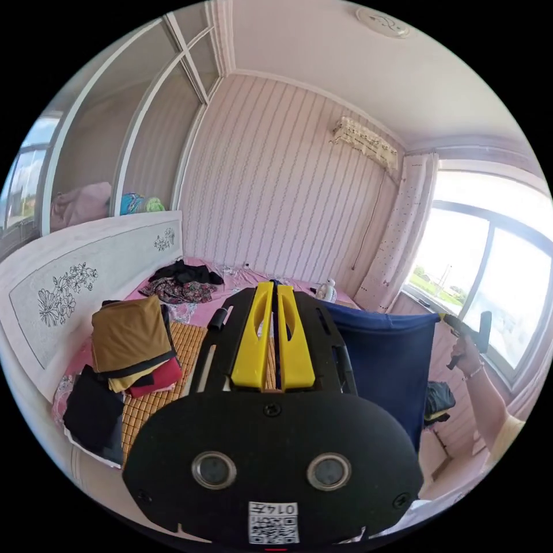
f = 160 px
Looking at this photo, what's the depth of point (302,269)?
About 107.5 inches from the camera.

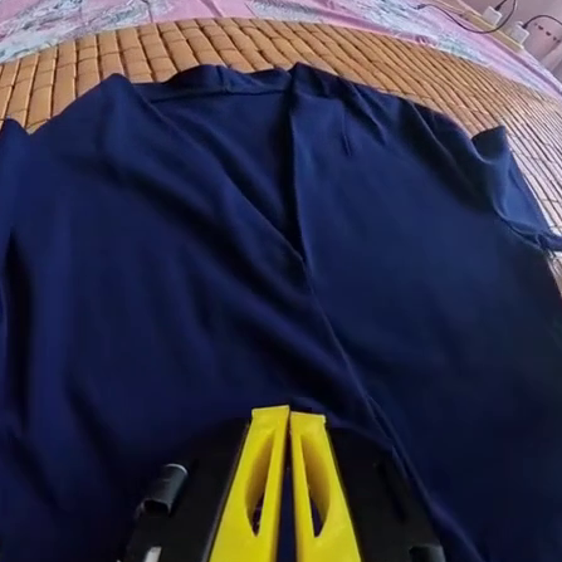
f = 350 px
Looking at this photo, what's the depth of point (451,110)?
About 21.4 inches from the camera.

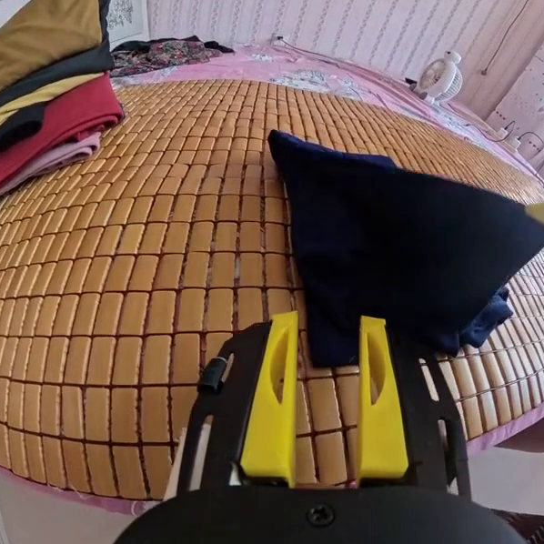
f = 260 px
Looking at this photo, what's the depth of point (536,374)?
About 9.4 inches from the camera.

